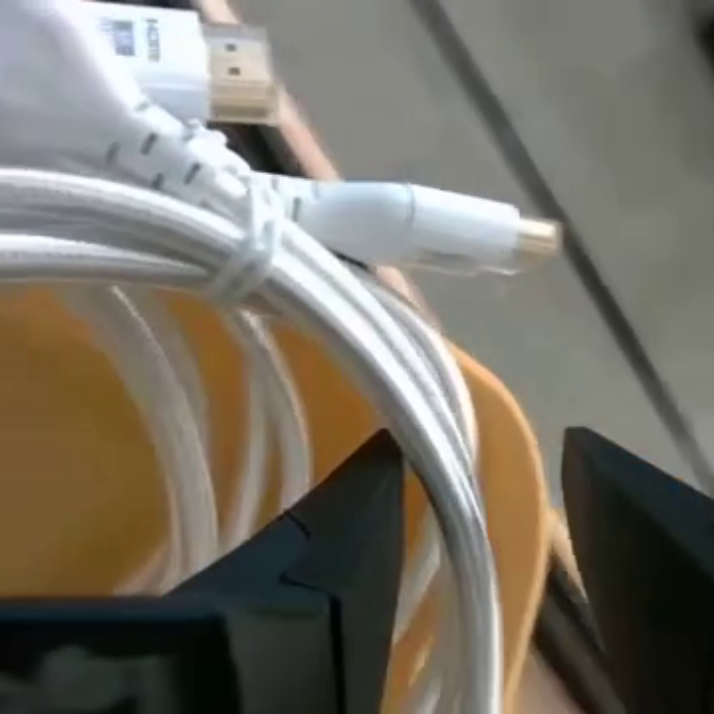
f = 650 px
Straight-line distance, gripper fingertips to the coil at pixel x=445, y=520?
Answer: 1.6 cm
